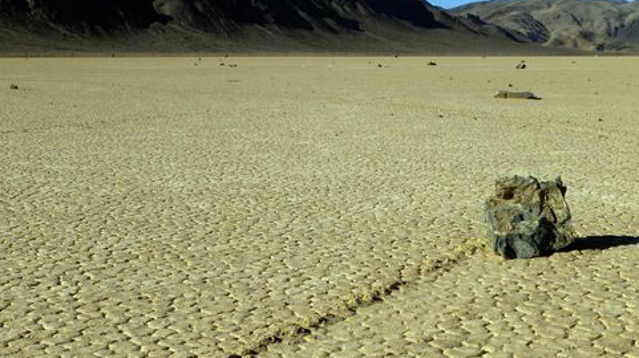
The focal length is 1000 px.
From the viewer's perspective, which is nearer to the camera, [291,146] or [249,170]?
[249,170]

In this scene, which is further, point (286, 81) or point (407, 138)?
point (286, 81)

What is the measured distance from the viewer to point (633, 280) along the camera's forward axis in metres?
6.11

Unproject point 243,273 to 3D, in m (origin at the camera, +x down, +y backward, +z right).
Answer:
(0.61, -6.40, -0.48)

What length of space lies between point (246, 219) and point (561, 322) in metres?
3.51

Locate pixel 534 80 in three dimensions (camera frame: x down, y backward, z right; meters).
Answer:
(-3.40, -34.12, 7.38)

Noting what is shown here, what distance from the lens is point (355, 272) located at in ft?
21.0

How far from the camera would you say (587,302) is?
5.65m

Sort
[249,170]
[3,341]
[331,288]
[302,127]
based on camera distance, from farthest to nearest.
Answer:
[302,127] > [249,170] > [331,288] > [3,341]

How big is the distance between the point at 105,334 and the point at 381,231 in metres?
3.04

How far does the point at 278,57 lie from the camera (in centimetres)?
7251

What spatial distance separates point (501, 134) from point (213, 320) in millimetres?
10048

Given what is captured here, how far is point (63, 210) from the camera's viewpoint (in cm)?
858

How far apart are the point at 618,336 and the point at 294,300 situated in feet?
5.94

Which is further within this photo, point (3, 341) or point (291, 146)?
point (291, 146)

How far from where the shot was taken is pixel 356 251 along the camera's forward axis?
23.0 feet

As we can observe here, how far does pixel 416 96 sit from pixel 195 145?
1178 cm

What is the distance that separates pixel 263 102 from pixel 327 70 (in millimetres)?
21062

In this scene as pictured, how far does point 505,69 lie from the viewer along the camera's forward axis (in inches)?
1776

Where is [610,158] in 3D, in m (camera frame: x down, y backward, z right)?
(-0.25, -12.02, 3.51)

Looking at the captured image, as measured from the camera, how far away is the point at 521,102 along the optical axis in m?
21.7

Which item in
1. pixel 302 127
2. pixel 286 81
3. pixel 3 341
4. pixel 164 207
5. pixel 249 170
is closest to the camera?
pixel 3 341

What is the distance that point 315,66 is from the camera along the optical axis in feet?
160
